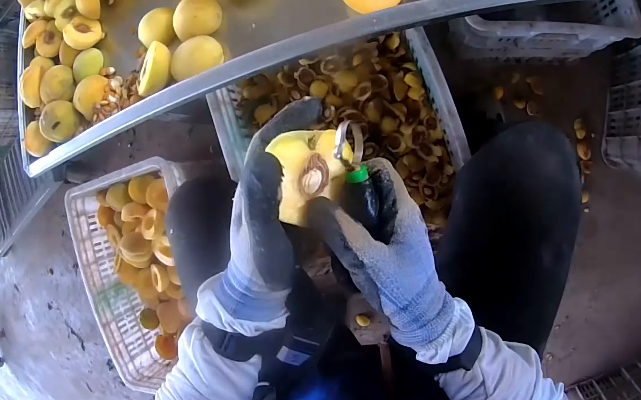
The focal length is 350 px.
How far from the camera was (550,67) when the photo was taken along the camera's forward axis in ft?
2.056

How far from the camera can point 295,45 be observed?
314mm

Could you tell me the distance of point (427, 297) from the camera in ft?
0.775

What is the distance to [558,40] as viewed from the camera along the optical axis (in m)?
0.474

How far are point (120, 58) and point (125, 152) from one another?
0.577 meters

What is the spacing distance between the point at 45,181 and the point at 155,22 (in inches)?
33.17

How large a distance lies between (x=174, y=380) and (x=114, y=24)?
0.517 meters

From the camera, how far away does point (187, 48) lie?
0.355 meters

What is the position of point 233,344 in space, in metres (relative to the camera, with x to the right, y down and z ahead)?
(-0.070, 0.120, 0.263)

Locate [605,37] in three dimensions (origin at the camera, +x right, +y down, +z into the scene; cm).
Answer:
(48.8, -26.6, 38.8)

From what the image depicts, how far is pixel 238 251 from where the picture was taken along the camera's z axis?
0.778 ft

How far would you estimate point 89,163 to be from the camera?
3.090 feet

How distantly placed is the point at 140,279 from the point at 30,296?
120.3 centimetres

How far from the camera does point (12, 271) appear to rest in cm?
126.9

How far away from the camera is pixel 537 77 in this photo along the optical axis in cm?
63.7

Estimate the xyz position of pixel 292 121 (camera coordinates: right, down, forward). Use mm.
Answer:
(-20, -57, 247)

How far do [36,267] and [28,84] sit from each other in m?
1.267

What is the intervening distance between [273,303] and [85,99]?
398 mm
